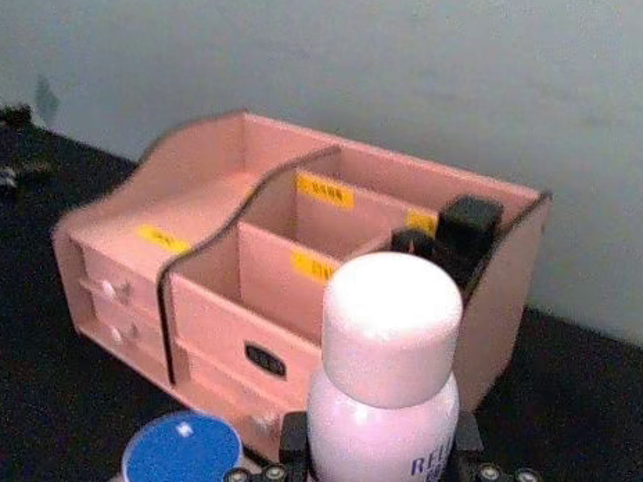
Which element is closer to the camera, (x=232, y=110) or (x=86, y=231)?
(x=86, y=231)

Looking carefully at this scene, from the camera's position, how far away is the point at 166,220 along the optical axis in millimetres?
412

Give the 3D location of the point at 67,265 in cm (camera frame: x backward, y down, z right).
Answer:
(-39.7, 1.8, -18.0)

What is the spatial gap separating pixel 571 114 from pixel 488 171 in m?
0.083

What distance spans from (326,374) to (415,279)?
1.36 inches

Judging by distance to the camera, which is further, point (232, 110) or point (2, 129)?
point (2, 129)

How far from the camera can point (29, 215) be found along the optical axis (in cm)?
60.4

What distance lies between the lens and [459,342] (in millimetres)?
279

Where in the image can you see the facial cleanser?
[392,344]

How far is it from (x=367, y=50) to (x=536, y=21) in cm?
15.1

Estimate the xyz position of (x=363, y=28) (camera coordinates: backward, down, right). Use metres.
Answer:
(-0.489, -0.189, 0.038)

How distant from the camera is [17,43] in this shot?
0.841 meters

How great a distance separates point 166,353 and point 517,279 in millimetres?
228

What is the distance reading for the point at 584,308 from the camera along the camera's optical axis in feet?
1.494

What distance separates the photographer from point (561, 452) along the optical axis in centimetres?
32.5

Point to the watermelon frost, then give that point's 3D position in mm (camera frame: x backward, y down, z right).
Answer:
[180,461], at (-250, 102, -64)

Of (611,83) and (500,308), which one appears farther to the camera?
(611,83)

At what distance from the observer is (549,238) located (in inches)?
17.85

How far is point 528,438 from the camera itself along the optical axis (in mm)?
335
